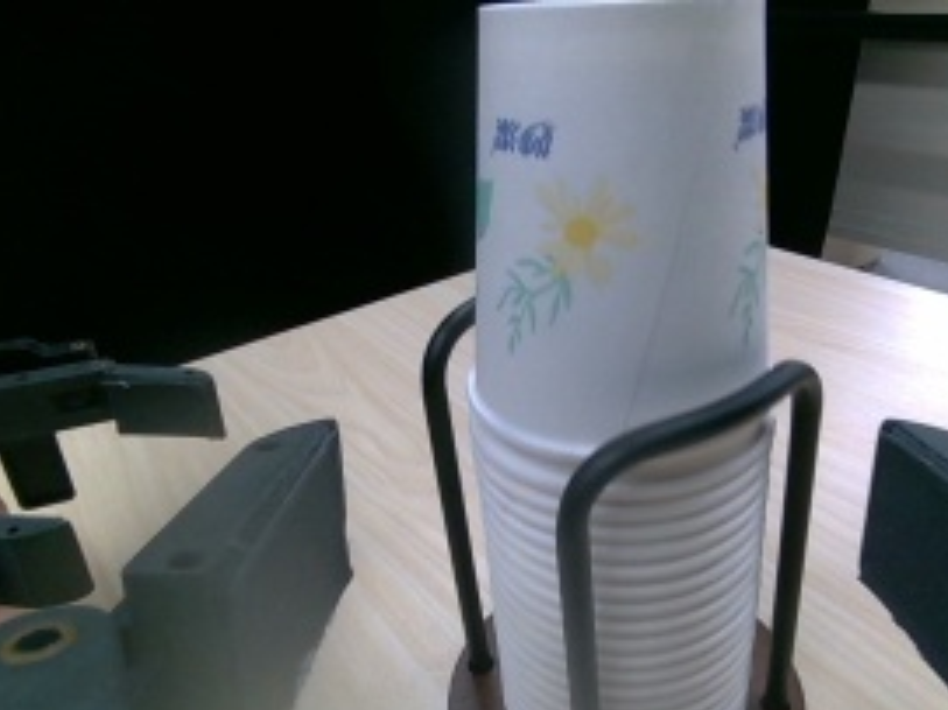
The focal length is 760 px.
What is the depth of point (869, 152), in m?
1.583
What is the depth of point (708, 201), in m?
0.136
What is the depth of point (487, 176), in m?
0.150
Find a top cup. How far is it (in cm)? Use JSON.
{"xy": [617, 82], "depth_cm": 12.6}
